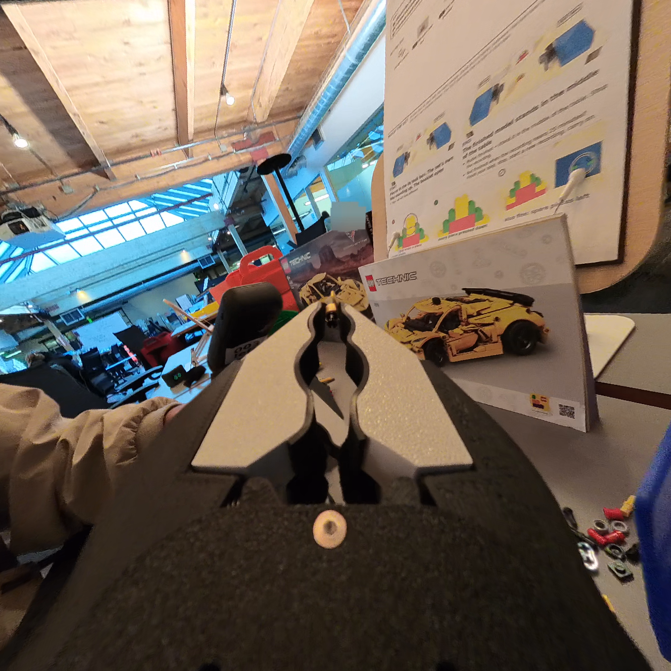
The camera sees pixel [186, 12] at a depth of two hundred forty-six centimetres.
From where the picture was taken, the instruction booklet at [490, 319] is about twenty-nine centimetres away.
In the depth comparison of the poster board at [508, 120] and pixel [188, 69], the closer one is the poster board at [508, 120].
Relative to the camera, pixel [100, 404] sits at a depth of one hundred forty centimetres.
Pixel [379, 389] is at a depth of eight centimetres.
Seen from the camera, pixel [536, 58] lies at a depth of twenty-five centimetres.
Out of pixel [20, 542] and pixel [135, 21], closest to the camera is pixel [20, 542].
